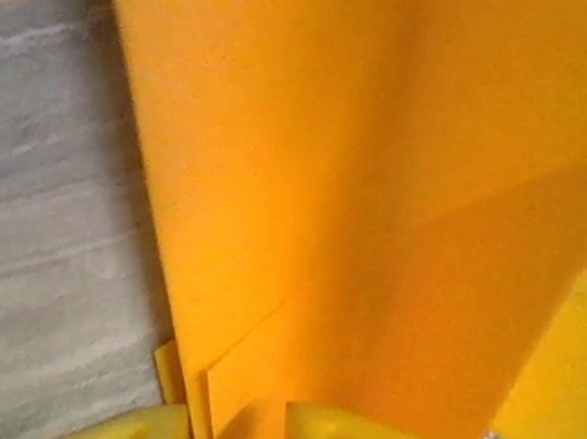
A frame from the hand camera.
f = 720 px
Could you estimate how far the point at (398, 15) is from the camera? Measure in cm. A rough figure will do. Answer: 9
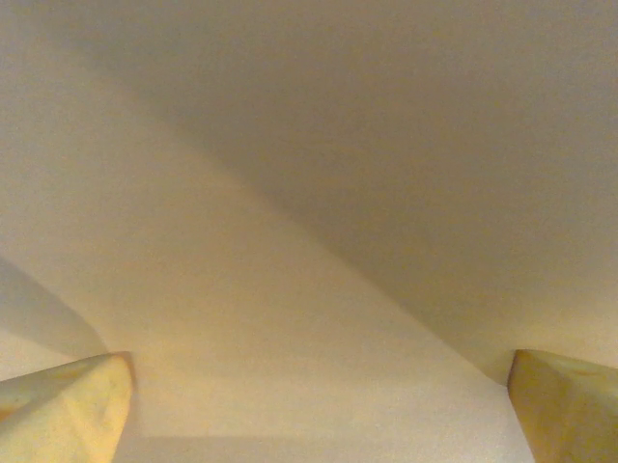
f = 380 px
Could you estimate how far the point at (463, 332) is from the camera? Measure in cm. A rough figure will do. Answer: 9
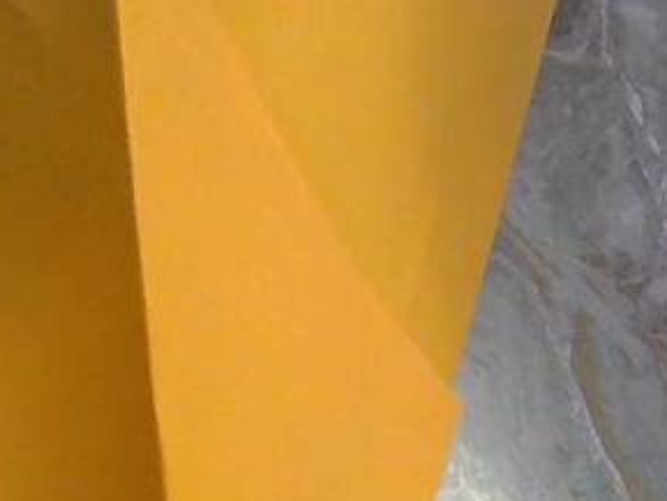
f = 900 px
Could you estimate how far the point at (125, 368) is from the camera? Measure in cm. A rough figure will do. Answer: 11
